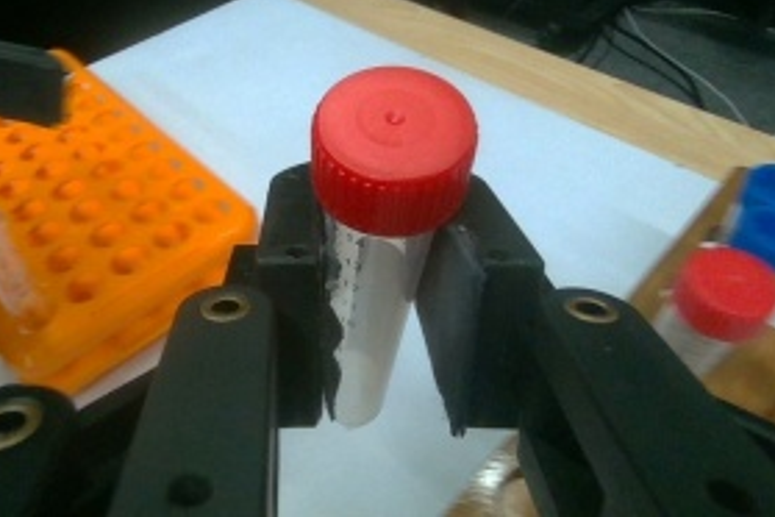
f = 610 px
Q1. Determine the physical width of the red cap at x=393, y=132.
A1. 1.9 centimetres

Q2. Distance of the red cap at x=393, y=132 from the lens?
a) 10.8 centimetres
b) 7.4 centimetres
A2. b

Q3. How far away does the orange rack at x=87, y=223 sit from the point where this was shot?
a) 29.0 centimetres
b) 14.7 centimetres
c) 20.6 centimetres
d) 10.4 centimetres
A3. a

